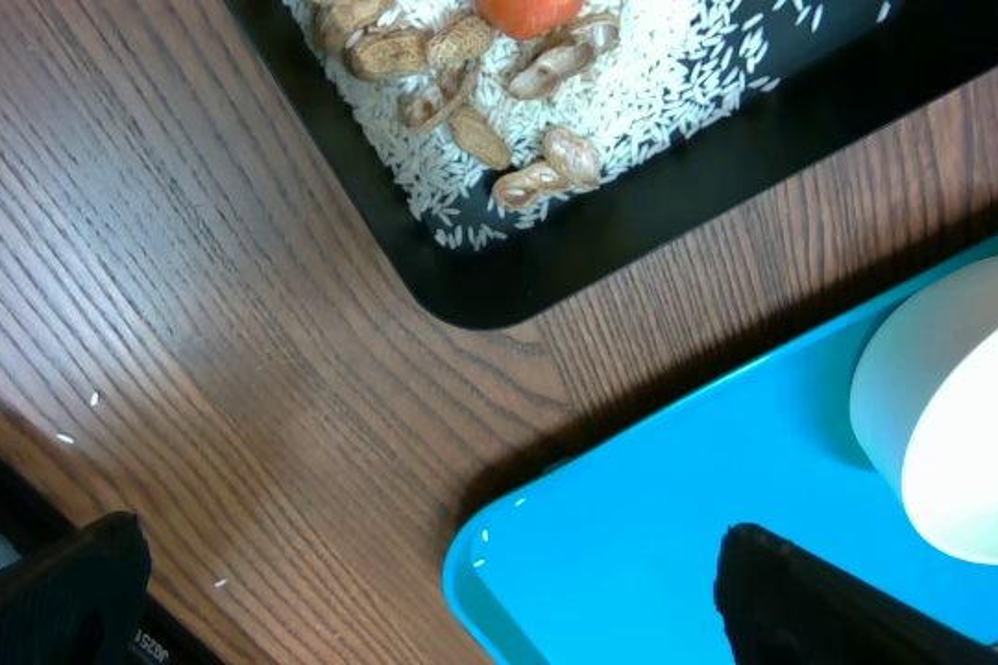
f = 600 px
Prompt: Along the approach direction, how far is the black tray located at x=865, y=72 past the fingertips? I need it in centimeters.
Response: 11.8 cm

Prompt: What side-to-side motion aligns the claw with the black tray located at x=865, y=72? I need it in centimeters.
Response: Right 12.6 cm

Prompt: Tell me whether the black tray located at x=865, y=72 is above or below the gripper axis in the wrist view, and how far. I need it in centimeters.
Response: Up 6.5 cm

